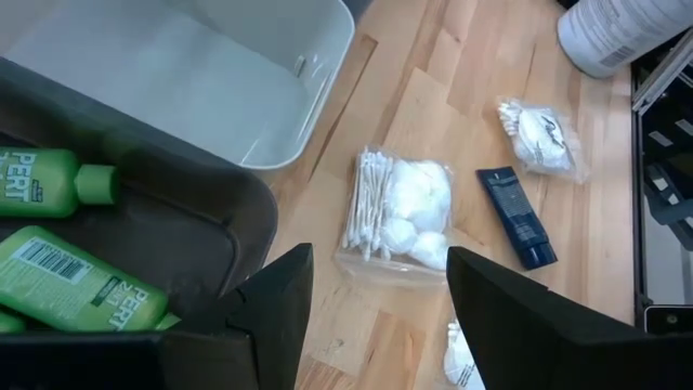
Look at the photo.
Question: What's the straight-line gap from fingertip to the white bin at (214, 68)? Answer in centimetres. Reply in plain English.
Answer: Straight-line range from the fingertips to the white bin at (214, 68): 22.6 cm.

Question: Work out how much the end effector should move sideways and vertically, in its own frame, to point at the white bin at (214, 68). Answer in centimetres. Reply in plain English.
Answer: The sideways and vertical offset from the gripper's axis to the white bin at (214, 68) is 11.4 cm to the left and 5.7 cm up.

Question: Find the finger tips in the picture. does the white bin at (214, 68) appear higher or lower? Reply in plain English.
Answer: In the picture, the white bin at (214, 68) appears higher than the finger tips.

